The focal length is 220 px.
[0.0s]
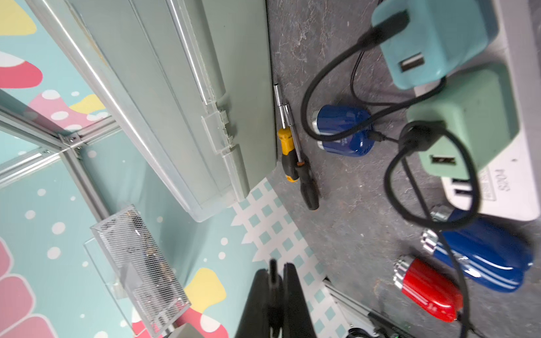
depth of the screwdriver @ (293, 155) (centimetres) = 39.7
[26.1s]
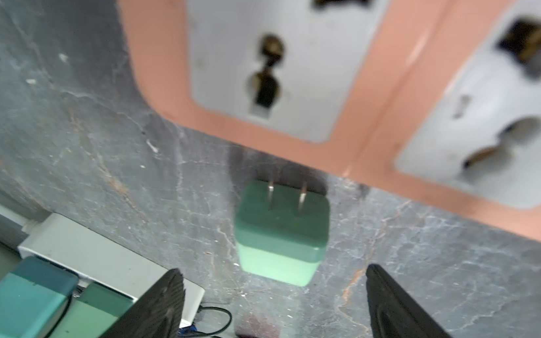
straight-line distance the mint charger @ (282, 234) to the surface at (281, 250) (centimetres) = 0.8
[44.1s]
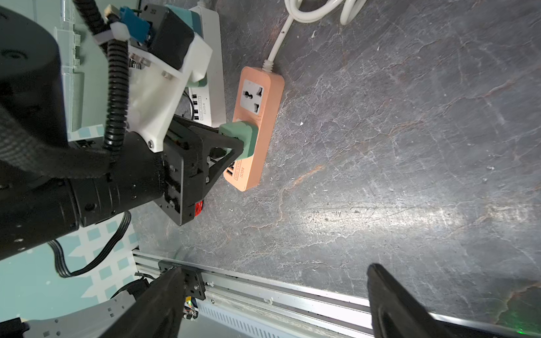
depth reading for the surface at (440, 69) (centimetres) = 18.8
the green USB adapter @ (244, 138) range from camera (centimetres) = 28.1
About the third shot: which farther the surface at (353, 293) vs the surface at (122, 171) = surface at (353, 293)
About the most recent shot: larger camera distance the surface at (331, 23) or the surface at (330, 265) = surface at (330, 265)
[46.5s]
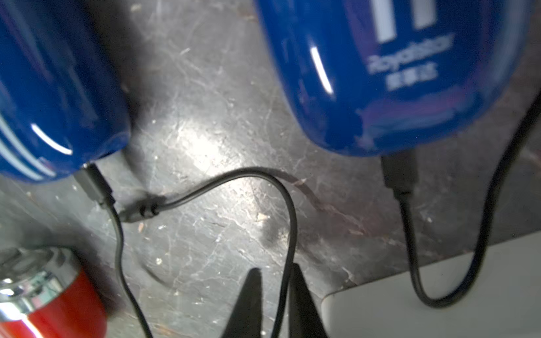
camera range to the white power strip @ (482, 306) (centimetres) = 7.7
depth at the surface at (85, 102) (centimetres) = 7.3
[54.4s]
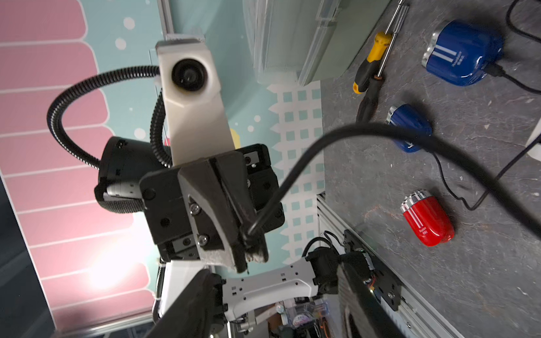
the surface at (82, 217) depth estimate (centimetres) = 69.9
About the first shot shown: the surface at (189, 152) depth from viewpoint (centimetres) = 34.1
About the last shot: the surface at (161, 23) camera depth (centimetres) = 59.0
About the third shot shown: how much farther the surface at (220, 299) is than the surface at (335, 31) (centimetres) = 25.8
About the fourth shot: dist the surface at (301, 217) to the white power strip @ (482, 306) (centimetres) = 6.8
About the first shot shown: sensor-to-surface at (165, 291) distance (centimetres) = 49.8
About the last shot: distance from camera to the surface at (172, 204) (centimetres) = 16.5
